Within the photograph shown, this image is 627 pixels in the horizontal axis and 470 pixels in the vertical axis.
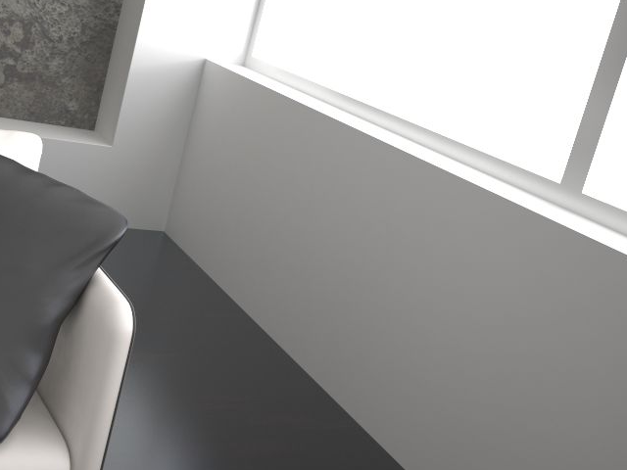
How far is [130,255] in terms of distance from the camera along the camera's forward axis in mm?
3749

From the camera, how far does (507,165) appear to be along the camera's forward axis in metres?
2.66

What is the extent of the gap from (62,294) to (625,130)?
1.63m

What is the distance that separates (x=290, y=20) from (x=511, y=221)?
7.01 feet

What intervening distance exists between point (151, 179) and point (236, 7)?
0.91 m

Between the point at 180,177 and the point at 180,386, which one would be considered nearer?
the point at 180,386

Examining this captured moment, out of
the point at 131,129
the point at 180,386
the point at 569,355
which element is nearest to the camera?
the point at 569,355

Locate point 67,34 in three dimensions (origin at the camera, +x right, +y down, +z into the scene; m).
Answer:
(-1.14, -0.93, 3.88)

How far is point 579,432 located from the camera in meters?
2.15

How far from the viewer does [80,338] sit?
1.59 meters

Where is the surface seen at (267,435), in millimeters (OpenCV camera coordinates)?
(-137, 586, 2607)

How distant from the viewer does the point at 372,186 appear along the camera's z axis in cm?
286

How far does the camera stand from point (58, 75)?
12.9ft

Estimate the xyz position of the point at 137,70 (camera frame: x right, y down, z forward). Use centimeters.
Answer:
(-80, -74, 383)

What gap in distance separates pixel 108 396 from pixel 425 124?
1.85 meters

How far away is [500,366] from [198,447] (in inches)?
33.4

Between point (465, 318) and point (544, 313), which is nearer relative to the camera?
point (544, 313)

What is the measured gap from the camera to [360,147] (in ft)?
9.63

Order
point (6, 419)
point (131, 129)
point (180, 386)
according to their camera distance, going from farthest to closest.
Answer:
point (131, 129)
point (180, 386)
point (6, 419)

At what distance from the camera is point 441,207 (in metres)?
2.59

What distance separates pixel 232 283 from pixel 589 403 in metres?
1.77

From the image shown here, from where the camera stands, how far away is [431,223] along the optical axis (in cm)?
262
